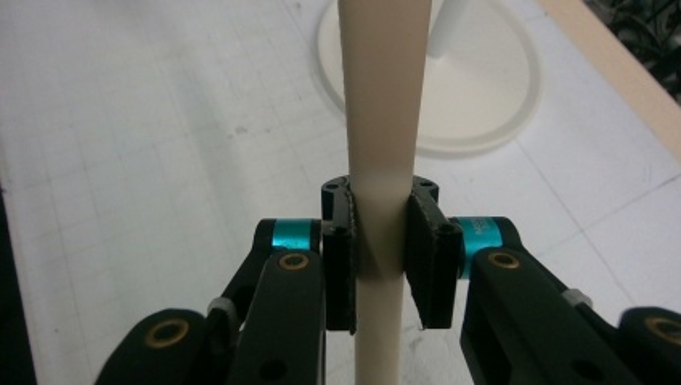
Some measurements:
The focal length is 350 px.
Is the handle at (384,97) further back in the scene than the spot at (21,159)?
No.

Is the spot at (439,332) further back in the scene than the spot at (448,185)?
No.

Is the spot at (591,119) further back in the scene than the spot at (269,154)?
Yes.

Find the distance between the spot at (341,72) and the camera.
Approximately 29.2 centimetres.

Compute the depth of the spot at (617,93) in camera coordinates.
Approximately 33.3 centimetres.

